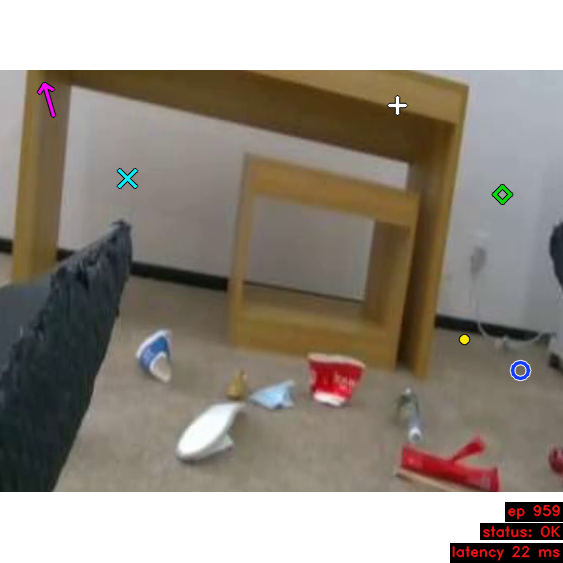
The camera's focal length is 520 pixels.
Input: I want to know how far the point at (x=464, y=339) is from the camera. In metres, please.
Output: The camera is 2.28 m from the point at (x=464, y=339).
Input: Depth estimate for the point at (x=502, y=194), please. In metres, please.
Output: 2.33 m from the camera.
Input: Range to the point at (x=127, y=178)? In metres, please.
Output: 2.13 m or so.
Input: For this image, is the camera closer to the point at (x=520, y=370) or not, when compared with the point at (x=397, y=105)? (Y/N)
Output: N
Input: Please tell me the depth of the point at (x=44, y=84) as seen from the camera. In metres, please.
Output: 1.51 m, roughly.
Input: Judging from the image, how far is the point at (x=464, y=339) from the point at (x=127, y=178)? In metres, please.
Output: That's roughly 1.56 m.
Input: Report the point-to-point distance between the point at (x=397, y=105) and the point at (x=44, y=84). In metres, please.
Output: Somewhere around 1.07 m.
